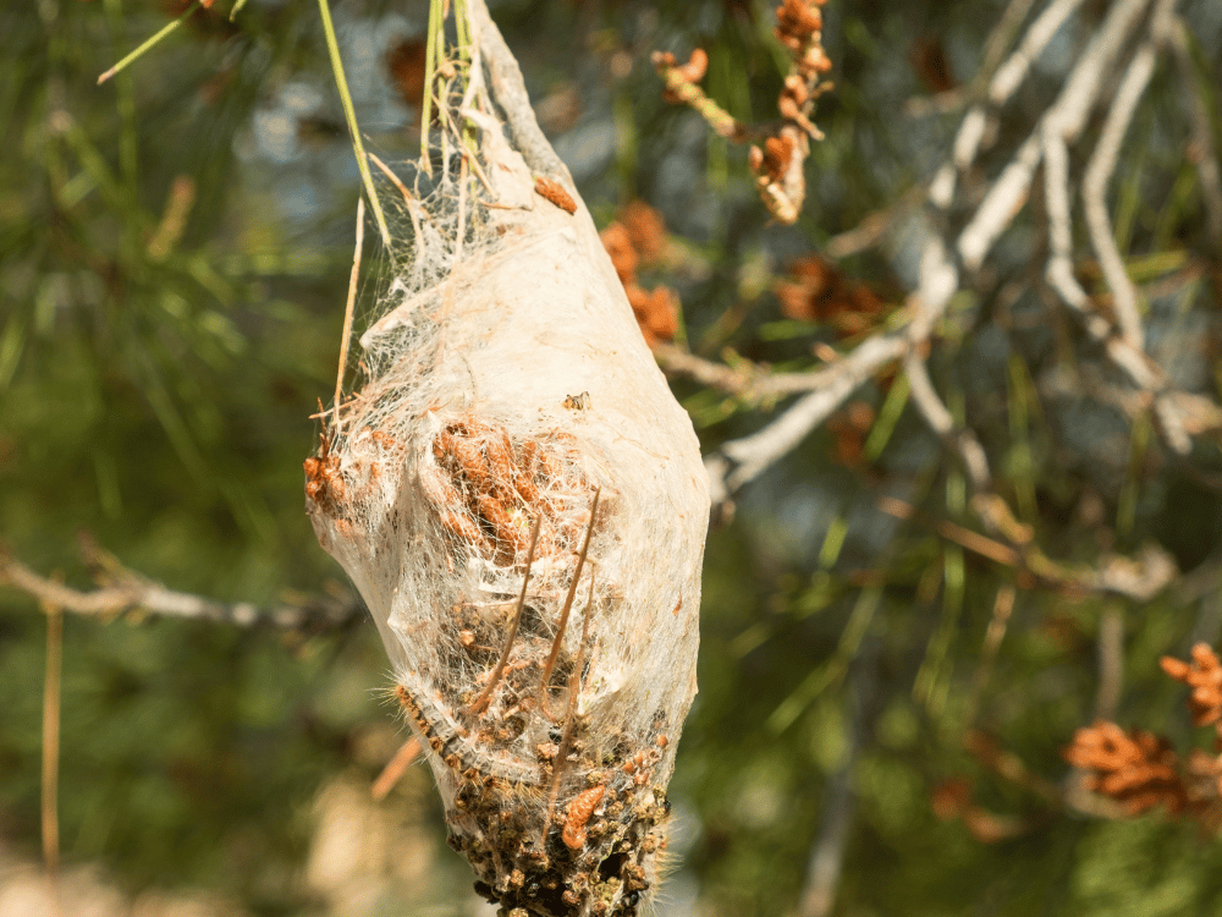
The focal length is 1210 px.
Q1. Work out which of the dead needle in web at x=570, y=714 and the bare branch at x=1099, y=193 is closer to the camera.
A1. The dead needle in web is nearer the lens.

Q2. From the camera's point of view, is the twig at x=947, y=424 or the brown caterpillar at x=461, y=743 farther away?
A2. The twig is deeper.

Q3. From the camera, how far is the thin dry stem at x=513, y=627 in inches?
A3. Roughly 7.3 inches.

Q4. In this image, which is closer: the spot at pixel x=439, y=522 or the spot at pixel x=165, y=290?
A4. The spot at pixel x=439, y=522 sits closer.

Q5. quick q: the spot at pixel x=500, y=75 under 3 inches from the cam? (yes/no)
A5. no

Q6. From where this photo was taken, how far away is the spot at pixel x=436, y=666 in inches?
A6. Around 8.1 inches.

